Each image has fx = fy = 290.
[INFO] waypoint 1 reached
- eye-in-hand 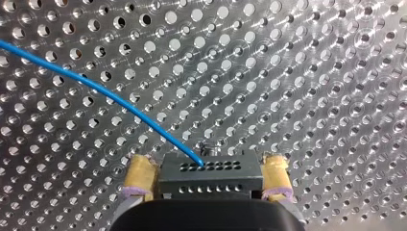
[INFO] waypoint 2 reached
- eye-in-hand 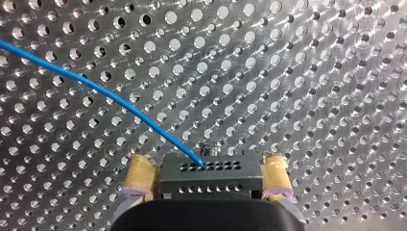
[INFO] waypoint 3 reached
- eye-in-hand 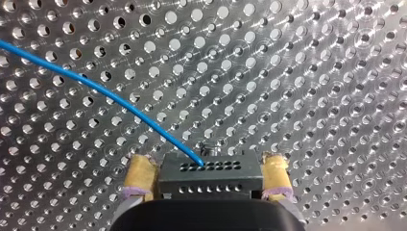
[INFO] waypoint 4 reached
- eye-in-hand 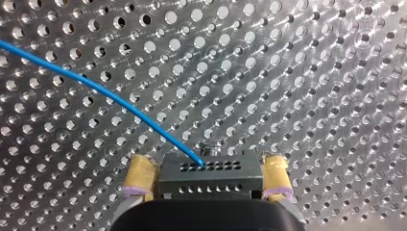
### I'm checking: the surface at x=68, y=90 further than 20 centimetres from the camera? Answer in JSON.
{"result": true}

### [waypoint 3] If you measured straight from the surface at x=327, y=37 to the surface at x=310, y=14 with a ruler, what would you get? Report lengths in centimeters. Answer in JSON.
{"result_cm": 2.3}

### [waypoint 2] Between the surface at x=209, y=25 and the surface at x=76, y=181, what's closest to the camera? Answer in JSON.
{"result": "surface at x=209, y=25"}

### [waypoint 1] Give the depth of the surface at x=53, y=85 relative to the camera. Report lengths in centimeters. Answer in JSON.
{"result_cm": 24.2}

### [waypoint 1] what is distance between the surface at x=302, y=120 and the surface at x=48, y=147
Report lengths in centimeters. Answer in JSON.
{"result_cm": 23.1}

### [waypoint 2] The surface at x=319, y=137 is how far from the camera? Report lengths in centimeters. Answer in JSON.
{"result_cm": 26.6}

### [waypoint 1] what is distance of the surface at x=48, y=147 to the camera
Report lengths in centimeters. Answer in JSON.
{"result_cm": 26.3}

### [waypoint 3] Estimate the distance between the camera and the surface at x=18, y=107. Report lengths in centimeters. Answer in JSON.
{"result_cm": 24.9}

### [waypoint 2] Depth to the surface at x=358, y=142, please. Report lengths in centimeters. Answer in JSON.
{"result_cm": 26.9}

